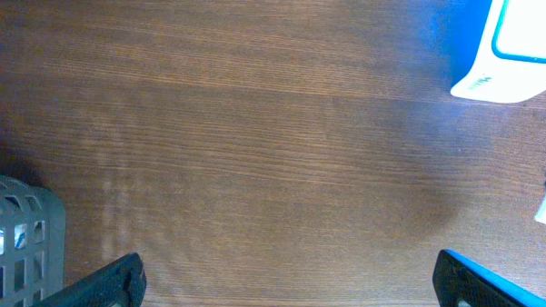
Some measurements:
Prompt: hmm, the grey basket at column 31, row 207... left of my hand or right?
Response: left

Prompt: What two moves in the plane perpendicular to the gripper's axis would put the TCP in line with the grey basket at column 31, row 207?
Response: left by 258 mm, down by 94 mm

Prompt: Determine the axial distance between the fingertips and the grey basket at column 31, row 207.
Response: approx. 169 mm

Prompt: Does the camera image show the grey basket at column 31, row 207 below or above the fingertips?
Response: above

